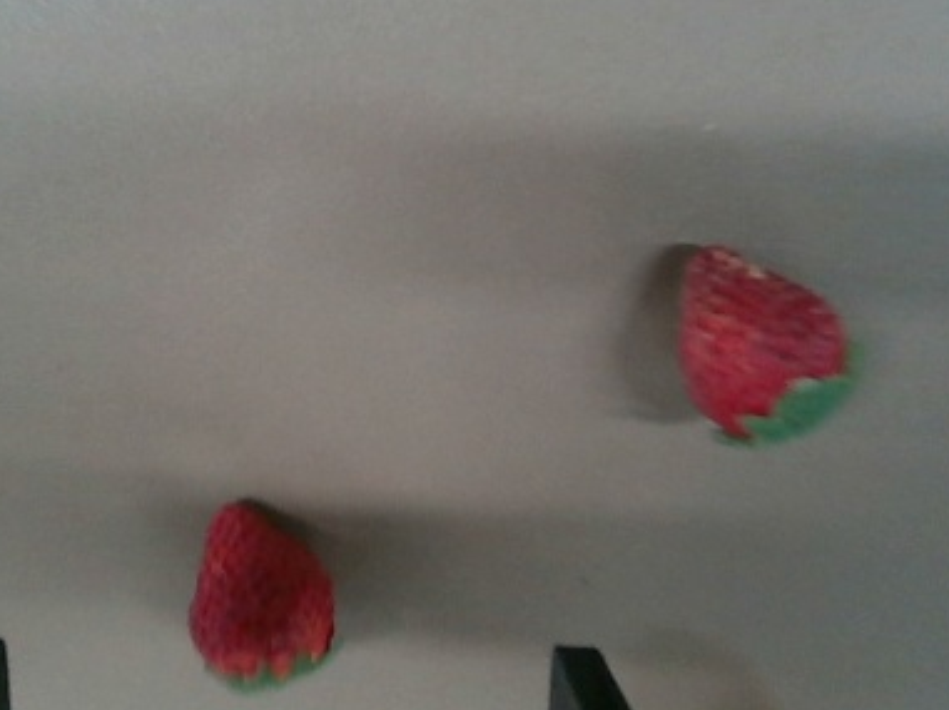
What depth would a depth sensor at the camera report for the strawberries? No need to be exact. Say it as you would aloud.
=> eight inches
